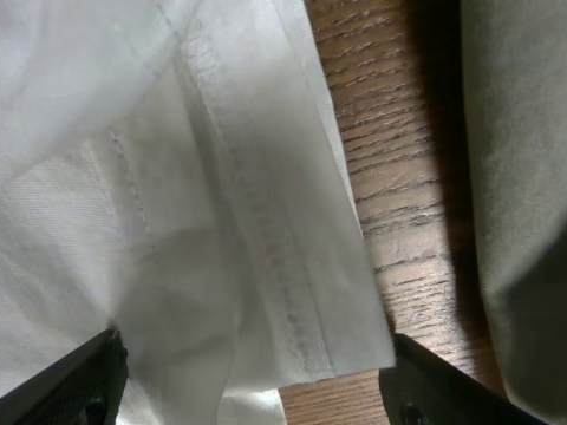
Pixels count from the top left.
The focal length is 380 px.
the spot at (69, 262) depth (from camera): 0.08 m
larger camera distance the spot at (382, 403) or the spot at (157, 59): The spot at (382, 403)
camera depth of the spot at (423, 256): 0.09 m
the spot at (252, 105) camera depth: 0.08 m
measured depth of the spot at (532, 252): 0.08 m
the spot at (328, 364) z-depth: 0.10 m
